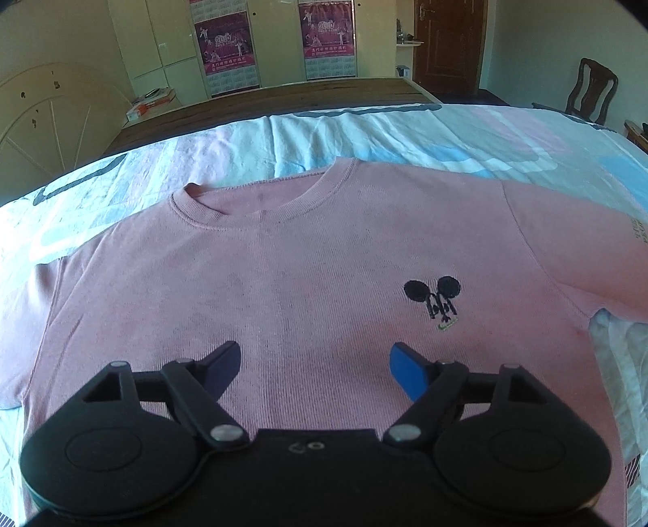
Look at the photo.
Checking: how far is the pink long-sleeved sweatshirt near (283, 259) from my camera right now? 234 millimetres
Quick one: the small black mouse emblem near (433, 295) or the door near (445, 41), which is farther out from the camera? The door
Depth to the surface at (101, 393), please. 71 millimetres
